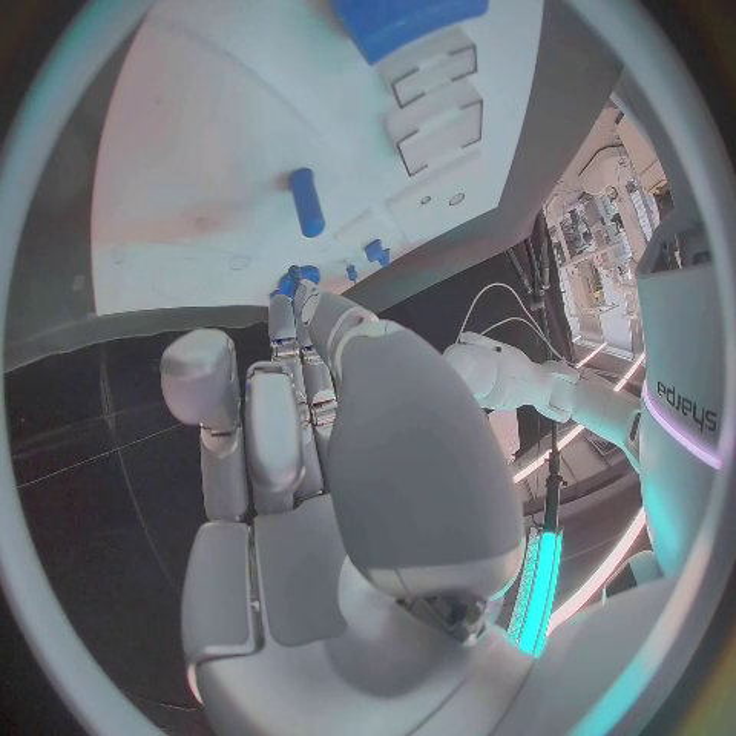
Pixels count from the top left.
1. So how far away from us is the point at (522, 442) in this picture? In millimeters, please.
~1038 millimeters
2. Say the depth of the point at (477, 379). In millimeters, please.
~313 millimeters
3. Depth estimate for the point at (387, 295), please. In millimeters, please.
~600 millimeters
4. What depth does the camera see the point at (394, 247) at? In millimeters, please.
~304 millimeters
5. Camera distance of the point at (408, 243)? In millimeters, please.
~306 millimeters
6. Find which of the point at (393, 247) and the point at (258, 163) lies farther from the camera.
the point at (393, 247)
